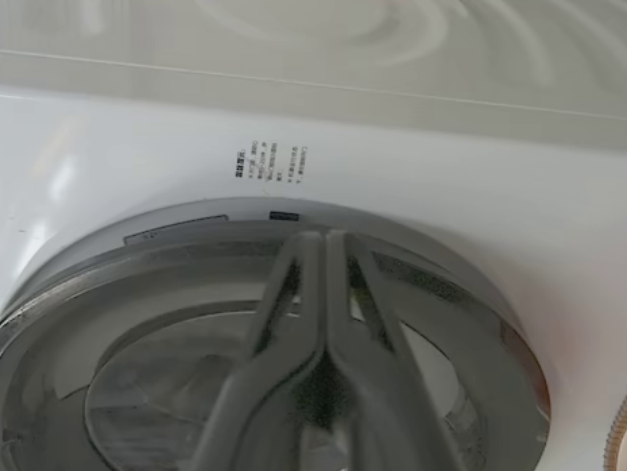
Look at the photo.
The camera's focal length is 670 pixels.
**Question:** Check if the spot at pixel (622, 443) is closer to camera than the spot at pixel (380, 154).
**Answer:** no

**Question:** Taking depth into account, what's the distance between the spot at pixel (622, 443) and the spot at pixel (618, 201), in cm?
**Answer:** 24.6 cm

**Question:** Could you work out the distance between the spot at pixel (73, 344) and the spot at pixel (380, 154), in cm?
**Answer:** 25.3 cm

**Question:** Range to the spot at pixel (22, 277), in cm?
**Answer:** 46.9 cm

**Question:** Which one is closer up, the spot at pixel (618, 201) or the spot at pixel (23, 447)?
**Answer:** the spot at pixel (618, 201)

**Question:** Measure how far the spot at pixel (374, 162) and the spot at pixel (22, 277) are from each other. (in cm)
**Answer:** 25.7 cm

**Question:** Find out if the spot at pixel (73, 344) is farther than 100 cm from the camera
**Answer:** no

**Question:** Estimate depth: the spot at pixel (374, 162). (in cm)
**Answer:** 42.0 cm

